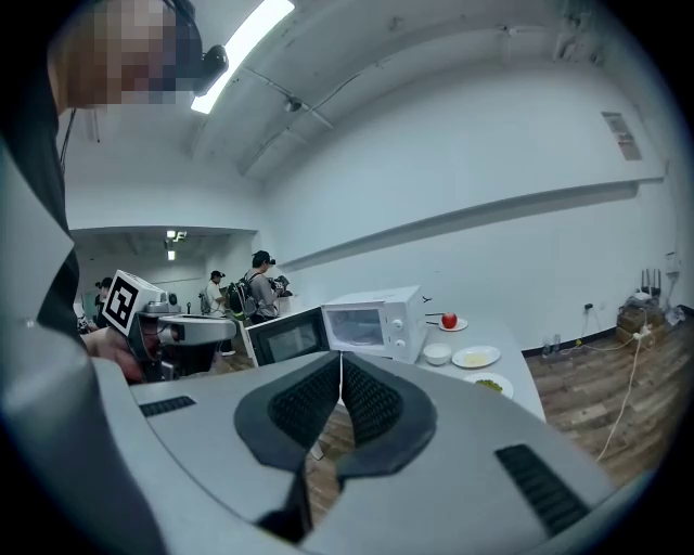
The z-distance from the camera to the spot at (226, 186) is 2.13 m.
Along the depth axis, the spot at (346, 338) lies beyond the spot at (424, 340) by 0.12 m.
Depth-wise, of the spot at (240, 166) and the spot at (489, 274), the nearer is the spot at (489, 274).
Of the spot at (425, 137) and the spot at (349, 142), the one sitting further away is the spot at (349, 142).
